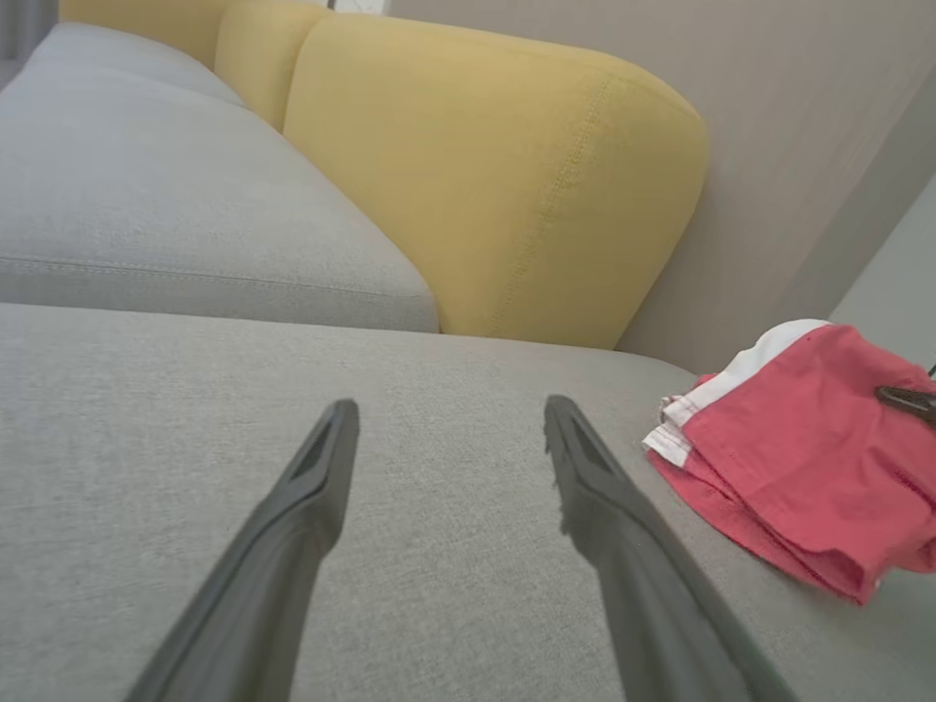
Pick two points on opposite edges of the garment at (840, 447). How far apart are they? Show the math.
Real size ≈ 16.0 cm
Opposite edges: (768, 562), (900, 355)
Size in pixels = sqrt((900 - 768)^2 + (562 - 355)^2) = 246 px
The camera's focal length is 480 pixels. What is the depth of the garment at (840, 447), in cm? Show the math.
Distance from the camera = focal length * real size / size in pixels = 480 * 16.0 / 246 = 31.2 cm
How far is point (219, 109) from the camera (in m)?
1.05
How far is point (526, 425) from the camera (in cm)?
32.7
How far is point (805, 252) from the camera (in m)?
0.62
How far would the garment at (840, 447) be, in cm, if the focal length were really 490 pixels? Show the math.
Distance from the camera = focal length * real size / size in pixels = 490 * 16.0 / 246 = 31.9 cm
